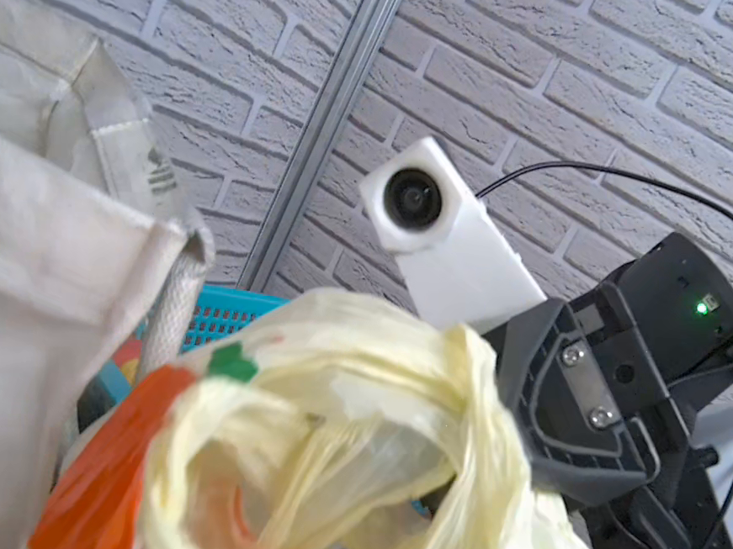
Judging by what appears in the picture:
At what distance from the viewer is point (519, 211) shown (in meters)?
0.72

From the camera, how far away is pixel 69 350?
17.7 cm

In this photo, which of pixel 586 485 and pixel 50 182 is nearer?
pixel 50 182

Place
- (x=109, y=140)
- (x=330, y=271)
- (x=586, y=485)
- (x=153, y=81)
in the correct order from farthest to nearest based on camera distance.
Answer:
(x=330, y=271) → (x=153, y=81) → (x=109, y=140) → (x=586, y=485)

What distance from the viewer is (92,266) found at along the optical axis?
6.77 inches

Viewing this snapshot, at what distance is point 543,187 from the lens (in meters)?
0.70

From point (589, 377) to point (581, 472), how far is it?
1.55 inches

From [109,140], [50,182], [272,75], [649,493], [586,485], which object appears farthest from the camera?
[272,75]

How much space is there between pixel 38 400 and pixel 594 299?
0.22m

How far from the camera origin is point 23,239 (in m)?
0.17

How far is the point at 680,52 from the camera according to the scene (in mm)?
636

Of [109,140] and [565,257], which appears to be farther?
[565,257]

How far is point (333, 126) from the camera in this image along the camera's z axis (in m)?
0.82

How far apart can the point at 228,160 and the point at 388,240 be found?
0.55 m

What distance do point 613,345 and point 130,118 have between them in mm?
283

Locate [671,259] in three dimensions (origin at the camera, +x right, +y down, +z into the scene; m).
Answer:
(0.154, -0.007, 0.274)

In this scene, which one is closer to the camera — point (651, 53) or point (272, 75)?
point (651, 53)

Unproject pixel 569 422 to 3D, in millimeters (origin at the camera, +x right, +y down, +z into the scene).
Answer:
(75, 51, 197)

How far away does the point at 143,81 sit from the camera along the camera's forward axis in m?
0.61

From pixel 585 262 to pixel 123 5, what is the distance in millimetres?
532

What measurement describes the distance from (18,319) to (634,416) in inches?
8.64

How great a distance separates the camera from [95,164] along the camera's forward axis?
1.018 feet

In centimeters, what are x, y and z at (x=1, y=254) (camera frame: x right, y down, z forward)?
(-9.8, -0.4, 16.7)
